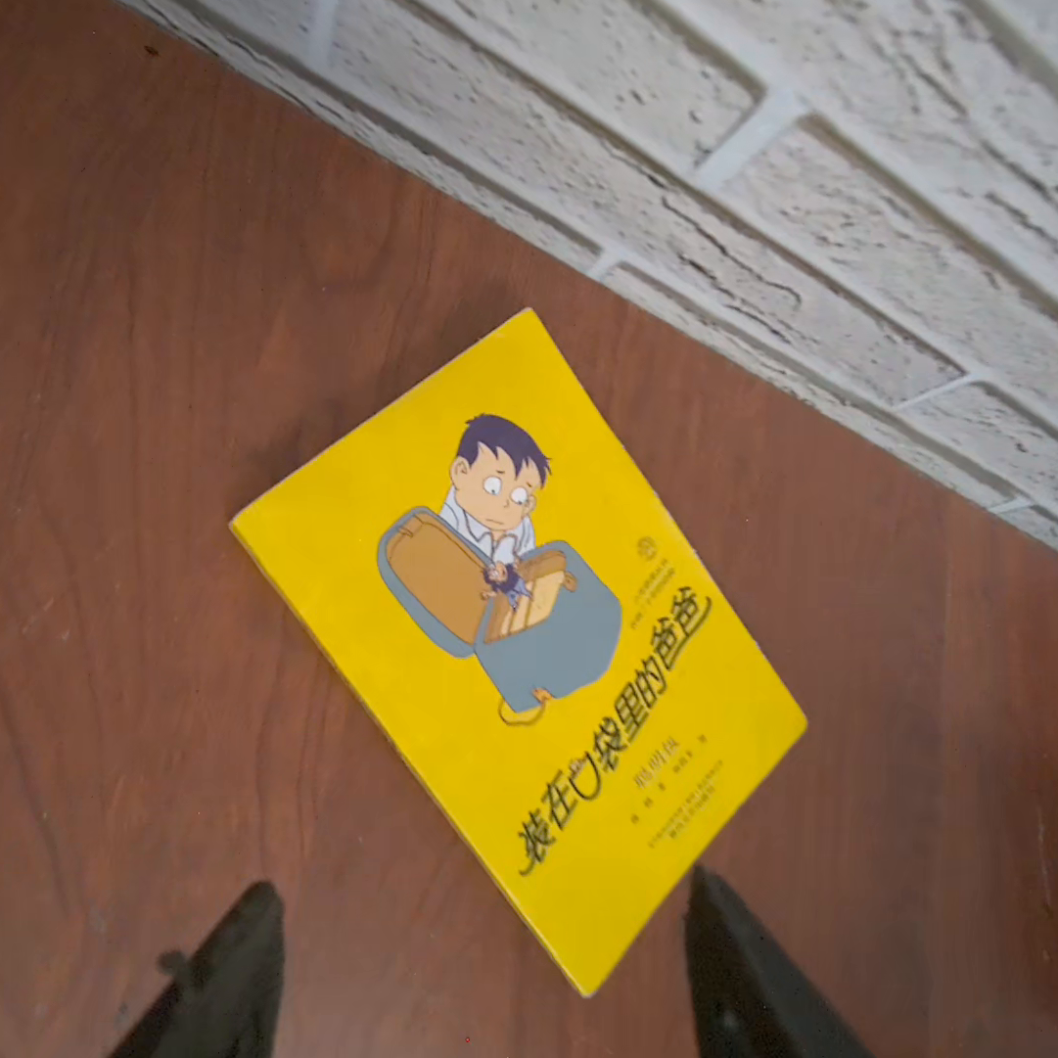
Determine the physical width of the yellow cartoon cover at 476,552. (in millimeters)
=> 151 millimeters
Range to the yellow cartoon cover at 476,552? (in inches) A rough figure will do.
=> 10 inches
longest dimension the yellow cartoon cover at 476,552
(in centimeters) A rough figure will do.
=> 22 centimeters
